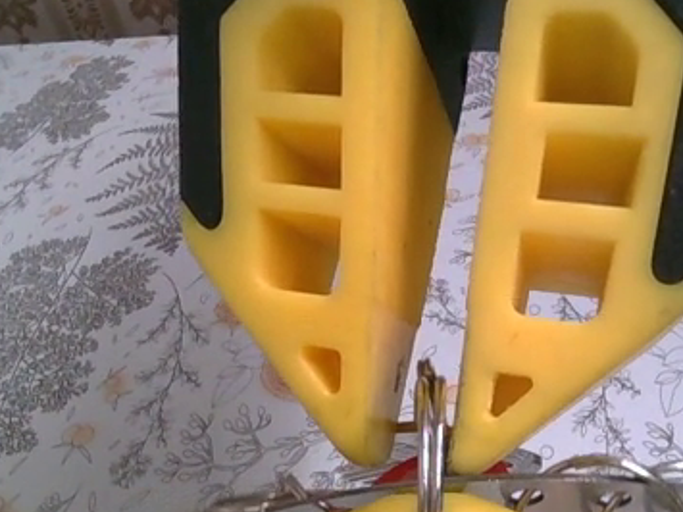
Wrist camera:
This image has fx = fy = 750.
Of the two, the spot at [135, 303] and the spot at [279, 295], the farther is the spot at [135, 303].
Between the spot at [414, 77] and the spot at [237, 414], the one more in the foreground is the spot at [414, 77].
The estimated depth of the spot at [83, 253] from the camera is 452 mm.
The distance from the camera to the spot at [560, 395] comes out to 85 mm.
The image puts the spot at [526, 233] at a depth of 83 mm.
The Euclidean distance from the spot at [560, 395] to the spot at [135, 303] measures 356 mm.
